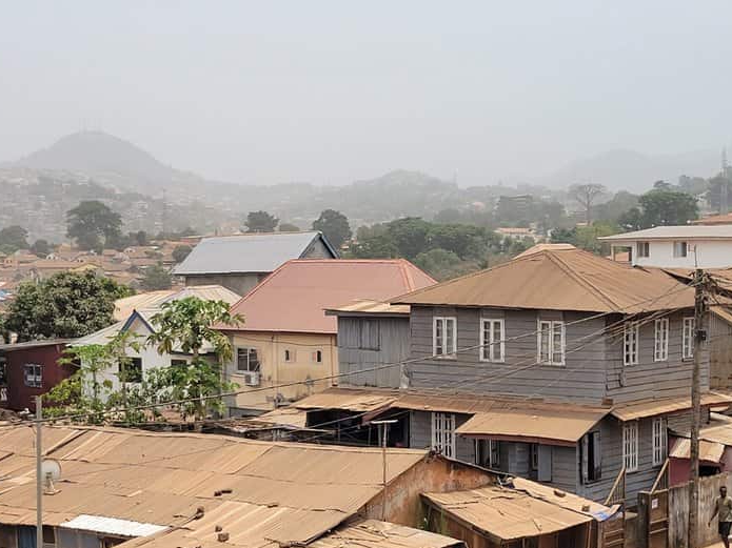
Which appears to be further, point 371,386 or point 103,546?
point 371,386

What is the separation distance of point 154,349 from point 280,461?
3509 centimetres

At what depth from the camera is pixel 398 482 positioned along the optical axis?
2276cm

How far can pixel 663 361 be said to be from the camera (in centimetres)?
3312

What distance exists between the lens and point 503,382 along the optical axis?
32.8 m

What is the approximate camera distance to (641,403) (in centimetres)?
3229

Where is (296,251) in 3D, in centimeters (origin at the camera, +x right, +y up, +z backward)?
(-415, 132, -7333)

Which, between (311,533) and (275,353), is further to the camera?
(275,353)

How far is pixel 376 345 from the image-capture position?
3940 centimetres

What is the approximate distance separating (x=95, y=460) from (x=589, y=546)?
10753mm

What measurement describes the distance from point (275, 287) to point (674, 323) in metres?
25.0

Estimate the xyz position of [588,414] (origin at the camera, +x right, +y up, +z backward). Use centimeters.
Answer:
(554, -353, -3082)

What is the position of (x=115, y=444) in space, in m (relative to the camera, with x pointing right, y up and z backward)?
(-5.49, -3.73, -26.67)

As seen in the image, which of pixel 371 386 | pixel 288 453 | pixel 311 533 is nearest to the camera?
pixel 311 533

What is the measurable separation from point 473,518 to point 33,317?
51110mm

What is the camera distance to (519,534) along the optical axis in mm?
22911

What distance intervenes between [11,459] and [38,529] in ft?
36.1

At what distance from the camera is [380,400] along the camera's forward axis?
35.8 meters

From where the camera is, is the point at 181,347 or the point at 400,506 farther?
the point at 181,347

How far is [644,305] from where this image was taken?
3207 centimetres

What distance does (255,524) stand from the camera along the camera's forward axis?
2115cm

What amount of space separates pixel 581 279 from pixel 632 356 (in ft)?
8.36

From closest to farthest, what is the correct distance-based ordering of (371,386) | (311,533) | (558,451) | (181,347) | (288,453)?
(311,533) → (288,453) → (558,451) → (371,386) → (181,347)
